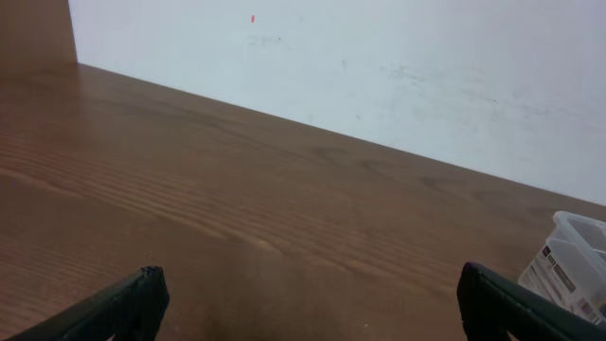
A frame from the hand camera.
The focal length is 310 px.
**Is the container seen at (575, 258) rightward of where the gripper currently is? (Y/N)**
Y

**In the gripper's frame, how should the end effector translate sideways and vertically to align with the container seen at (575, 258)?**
right: 0.256 metres, then down: 0.128 metres

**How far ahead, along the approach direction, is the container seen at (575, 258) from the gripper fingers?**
roughly 0.152 metres

